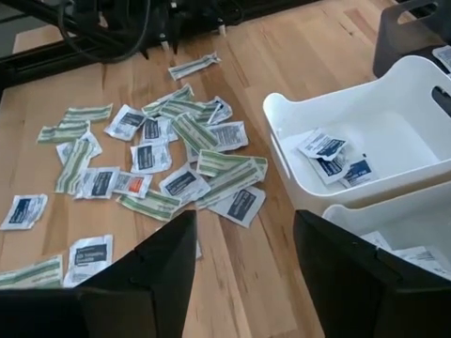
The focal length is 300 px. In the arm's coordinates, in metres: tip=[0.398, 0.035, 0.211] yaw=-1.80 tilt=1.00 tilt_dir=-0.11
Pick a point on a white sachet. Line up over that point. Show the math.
White sachet: at (28, 206)
Going straight down, the gripper lands at: (276, 324)
Error right in the image ≈ -0.304 m
Error up in the image ≈ 0.143 m
Image right, in the arm's axes = (cos(yaw), sin(yaw)) = (cos(-1.80), sin(-1.80)) = (-0.227, -0.974)
Image up, in the arm's axes = (-sin(yaw), cos(yaw)) = (0.974, -0.227)
Move = error right * image right + error up * image up = -0.304 * (-0.227, -0.974) + 0.143 * (0.974, -0.227) = (0.208, 0.264) m
Goal = tip + move = (0.398, 0.035) + (0.208, 0.264) = (0.606, 0.299) m
Distance to move = sqrt(0.208^2 + 0.264^2) = 0.336 m
Already lined up (within 0.02 m)? 0.336 >= 0.02, so no
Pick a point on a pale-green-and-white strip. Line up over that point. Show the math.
Pale-green-and-white strip: at (157, 206)
Going straight down, the gripper lands at: (276, 324)
Error right in the image ≈ -0.128 m
Error up in the image ≈ 0.129 m
Image right, in the arm's axes = (cos(yaw), sin(yaw)) = (cos(-1.80), sin(-1.80)) = (-0.227, -0.974)
Image up, in the arm's axes = (-sin(yaw), cos(yaw)) = (0.974, -0.227)
Move = error right * image right + error up * image up = -0.128 * (-0.227, -0.974) + 0.129 * (0.974, -0.227) = (0.155, 0.095) m
Goal = tip + move = (0.398, 0.035) + (0.155, 0.095) = (0.553, 0.130) m
Distance to move = sqrt(0.155^2 + 0.095^2) = 0.182 m
Already lined up (within 0.02 m)? 0.182 >= 0.02, so no
